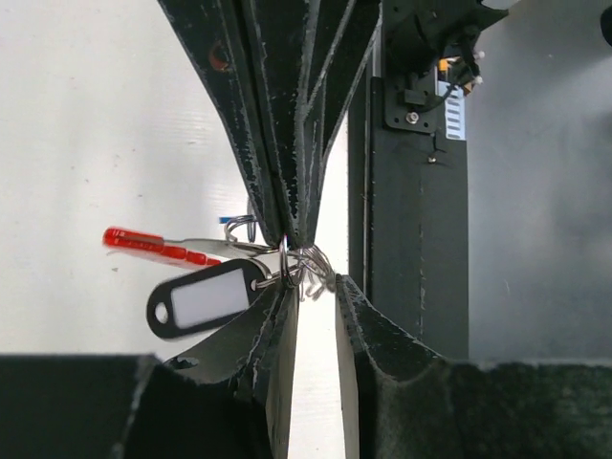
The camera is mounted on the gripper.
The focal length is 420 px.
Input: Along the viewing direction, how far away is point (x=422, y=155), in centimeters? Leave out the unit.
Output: 49.3
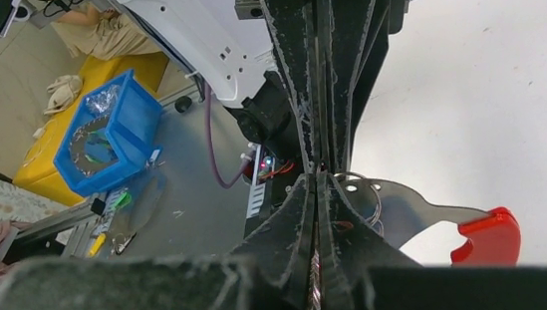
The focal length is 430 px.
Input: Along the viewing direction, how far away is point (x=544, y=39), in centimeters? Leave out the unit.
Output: 51.7
